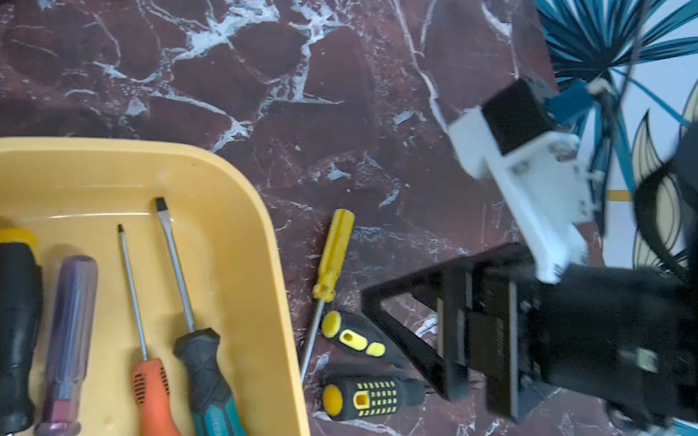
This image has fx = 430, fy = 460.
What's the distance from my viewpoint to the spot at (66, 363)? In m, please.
0.188 m, roughly.

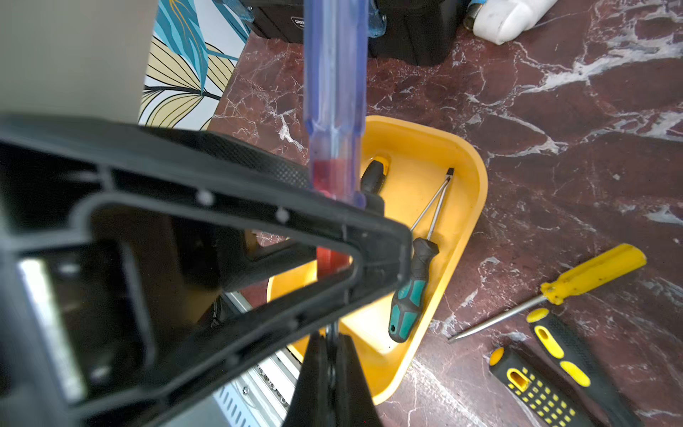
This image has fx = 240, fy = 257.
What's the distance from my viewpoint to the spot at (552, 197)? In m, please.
0.223 m, roughly.

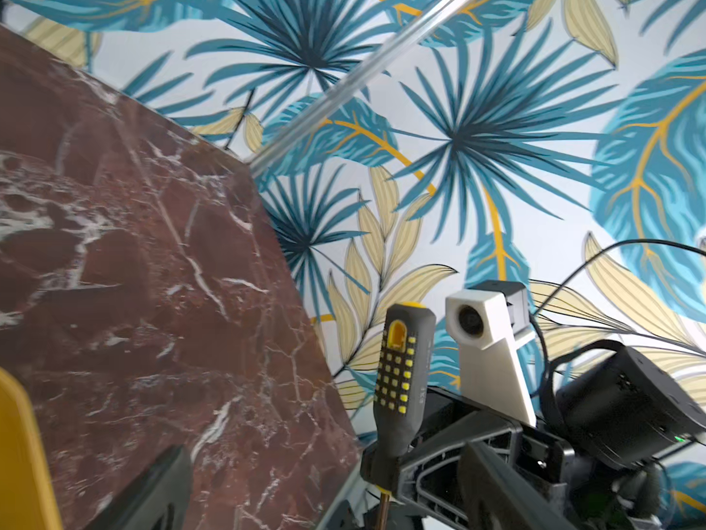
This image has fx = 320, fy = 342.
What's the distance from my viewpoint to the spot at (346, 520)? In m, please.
0.520 m, roughly.

